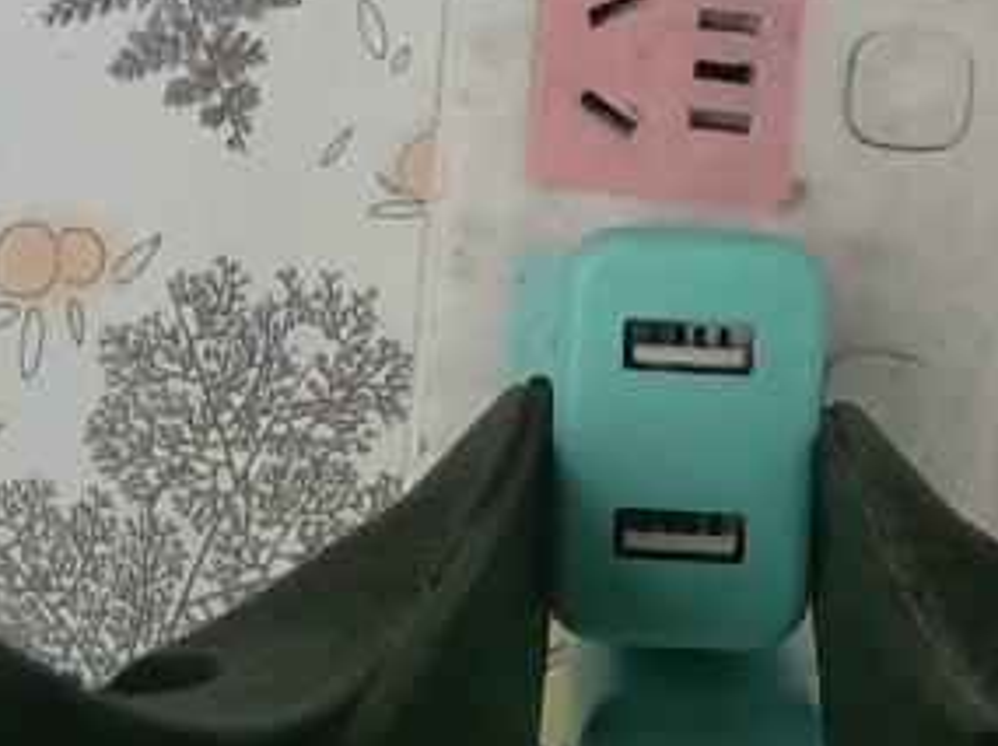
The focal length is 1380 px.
Q1. To put the teal two-port USB plug at the image centre by turning the camera, should the camera turn left or right?
A1. Right.

Q2. If something struck the teal two-port USB plug on its right as seen in the photo, would the teal two-port USB plug move toward the middle or the edge of the frame?
A2. The middle.

